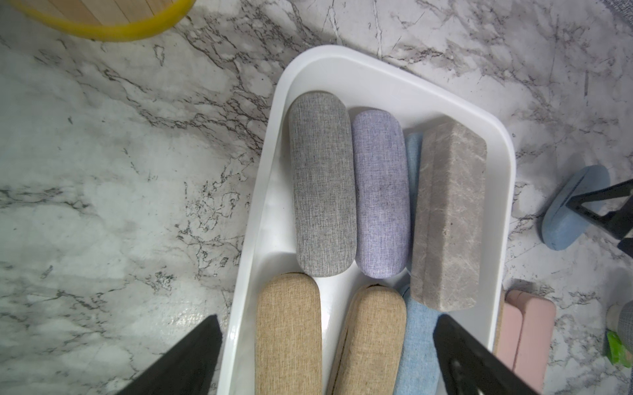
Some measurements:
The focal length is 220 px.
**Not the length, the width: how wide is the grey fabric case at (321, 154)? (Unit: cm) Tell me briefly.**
The grey fabric case at (321, 154) measures 5.6 centimetres across.

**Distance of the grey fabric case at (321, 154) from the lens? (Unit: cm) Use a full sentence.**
From the lens, the grey fabric case at (321, 154) is about 19.2 centimetres away.

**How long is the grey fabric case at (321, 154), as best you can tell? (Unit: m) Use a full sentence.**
The true length of the grey fabric case at (321, 154), not its pixel size, is 0.155 metres.

